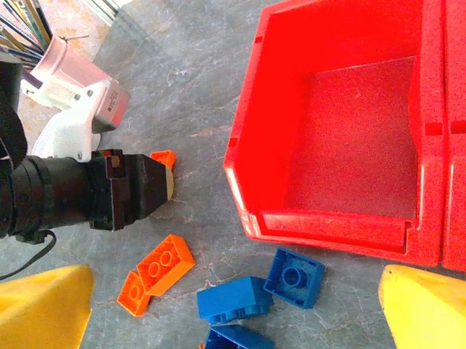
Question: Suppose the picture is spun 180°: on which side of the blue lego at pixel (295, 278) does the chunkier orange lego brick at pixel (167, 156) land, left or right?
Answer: right

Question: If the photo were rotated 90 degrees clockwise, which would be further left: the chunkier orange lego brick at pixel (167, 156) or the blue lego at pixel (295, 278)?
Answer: the blue lego

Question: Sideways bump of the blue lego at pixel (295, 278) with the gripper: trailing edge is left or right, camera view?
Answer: left

